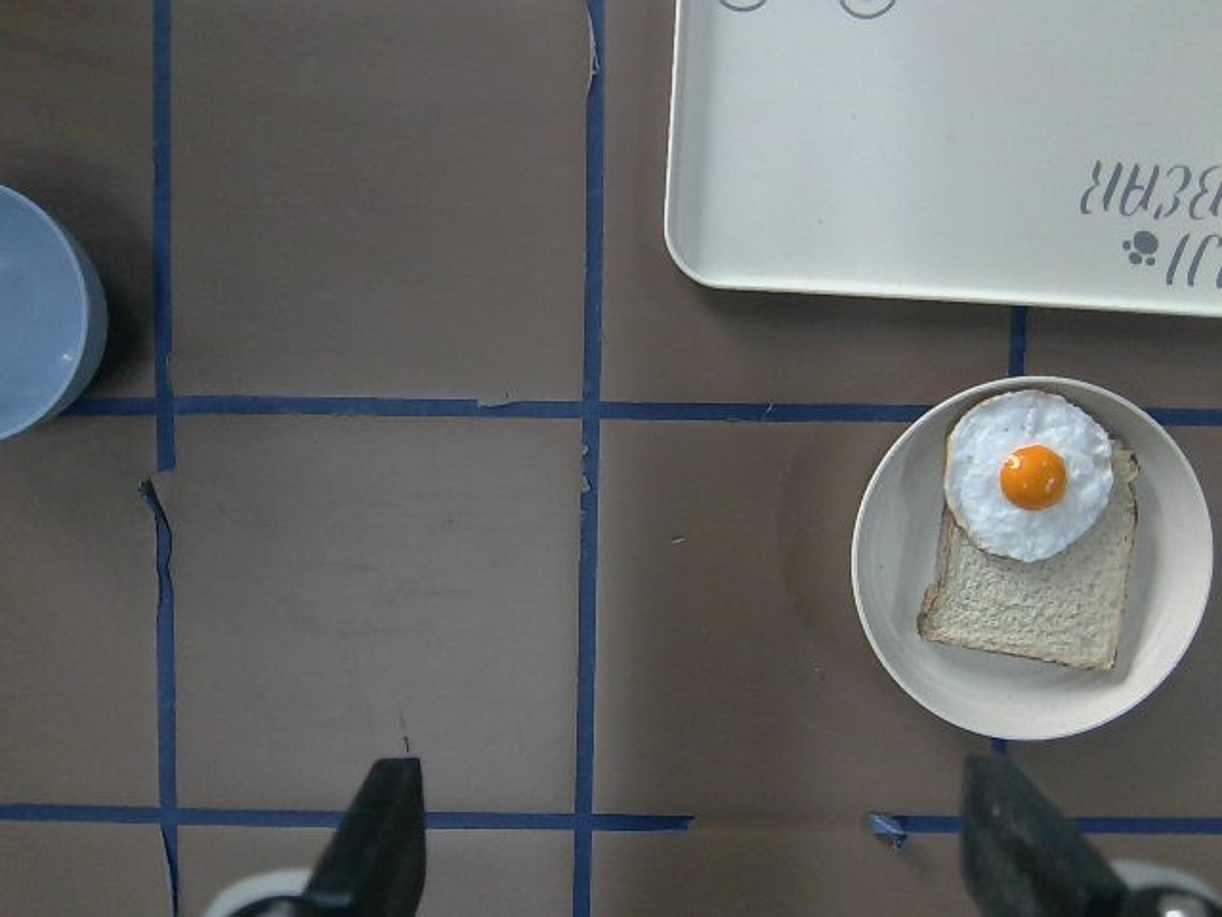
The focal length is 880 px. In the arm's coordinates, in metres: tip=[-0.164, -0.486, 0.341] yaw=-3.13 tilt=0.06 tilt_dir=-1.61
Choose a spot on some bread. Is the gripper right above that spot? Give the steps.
Bread: at (1054, 610)
Spot straight below the gripper: (636, 533)
Error right in the picture ≈ 0.233 m
Error up in the picture ≈ -0.043 m
Picture right, in the arm's axes = (cos(yaw), sin(yaw)) = (cos(-3.13), sin(-3.13)) = (-1.000, -0.012)
Picture up, in the arm's axes = (-sin(yaw), cos(yaw)) = (0.012, -1.000)
Move = error right × picture right + error up × picture up = 0.233 × (-1.000, -0.012) + (-0.043) × (0.012, -1.000) = (-0.234, 0.040) m
Goal = tip + move = (-0.164, -0.486) + (-0.234, 0.040) = (-0.398, -0.446) m
Length of the move = √((-0.234)² + 0.040²) = 0.237 m
Lined up (within 0.02 m)? 0.237 ≥ 0.02, so no
